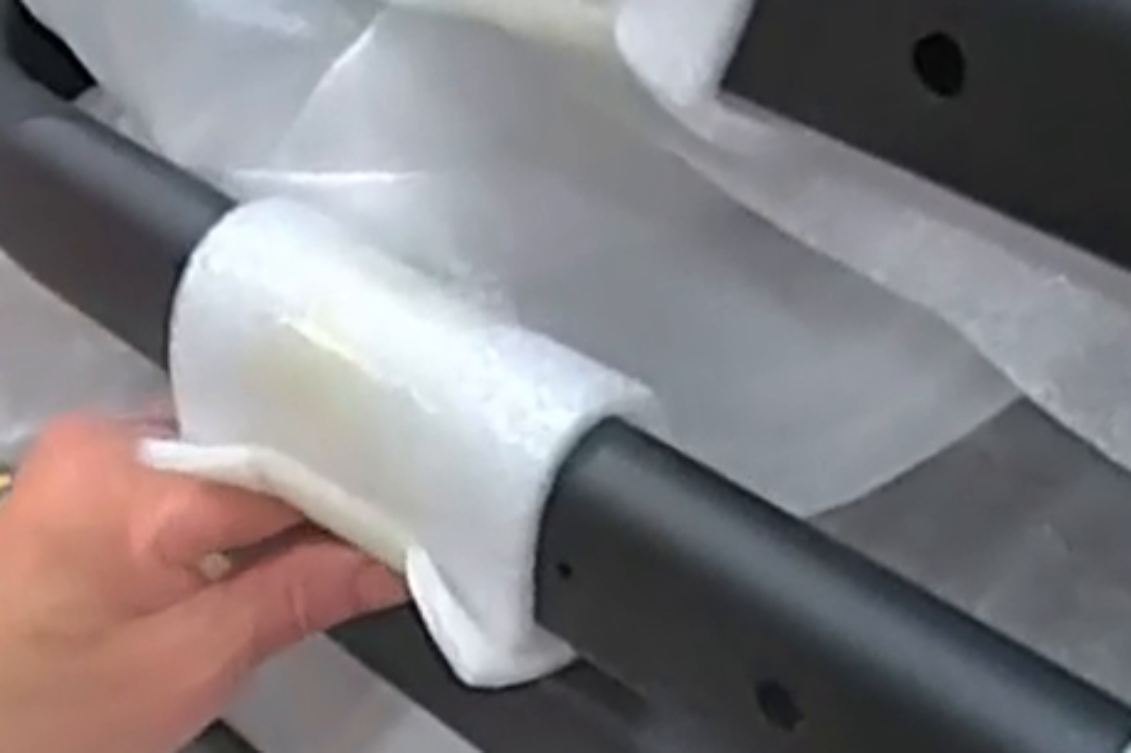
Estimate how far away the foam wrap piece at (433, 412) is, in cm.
29.5
